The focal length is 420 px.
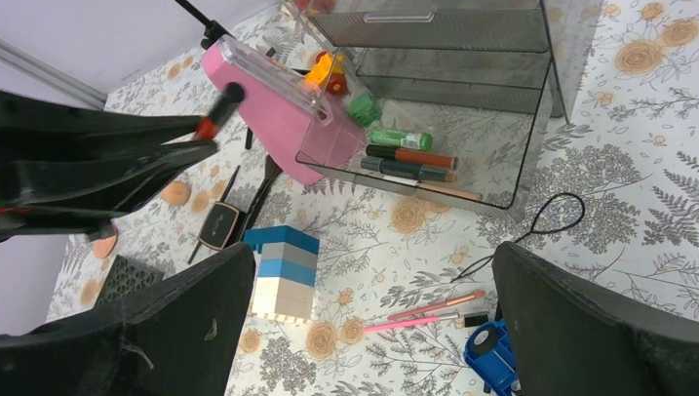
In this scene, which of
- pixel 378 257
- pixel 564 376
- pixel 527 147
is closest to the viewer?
pixel 564 376

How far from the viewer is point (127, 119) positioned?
10.77 inches

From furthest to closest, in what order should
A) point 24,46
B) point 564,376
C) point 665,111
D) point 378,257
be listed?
point 24,46, point 378,257, point 665,111, point 564,376

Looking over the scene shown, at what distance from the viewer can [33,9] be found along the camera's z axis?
0.809 metres

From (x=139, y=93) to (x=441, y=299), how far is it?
0.810 meters

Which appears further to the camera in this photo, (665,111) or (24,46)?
(24,46)

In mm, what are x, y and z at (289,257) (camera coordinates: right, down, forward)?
(-66, 67, 474)

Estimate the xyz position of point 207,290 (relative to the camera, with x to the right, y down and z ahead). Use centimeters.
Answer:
(-3.6, 2.4, 11.1)

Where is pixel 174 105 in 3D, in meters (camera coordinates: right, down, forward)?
(-0.336, -0.178, 0.832)

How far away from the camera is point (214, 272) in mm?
116

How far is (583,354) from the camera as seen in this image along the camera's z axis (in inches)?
3.22

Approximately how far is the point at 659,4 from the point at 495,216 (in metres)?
0.272

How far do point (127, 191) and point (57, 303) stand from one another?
2.192 ft

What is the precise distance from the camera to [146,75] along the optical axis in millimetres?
942

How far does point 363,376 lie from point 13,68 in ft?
3.147

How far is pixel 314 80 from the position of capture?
1.886ft

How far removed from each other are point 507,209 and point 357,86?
28.2 centimetres

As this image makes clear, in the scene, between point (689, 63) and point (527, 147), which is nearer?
point (527, 147)

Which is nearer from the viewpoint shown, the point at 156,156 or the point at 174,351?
the point at 174,351

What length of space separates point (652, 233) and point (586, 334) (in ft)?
1.096

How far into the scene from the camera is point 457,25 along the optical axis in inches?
13.50

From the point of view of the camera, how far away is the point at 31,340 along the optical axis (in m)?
0.065

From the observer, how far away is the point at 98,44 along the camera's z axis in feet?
2.915
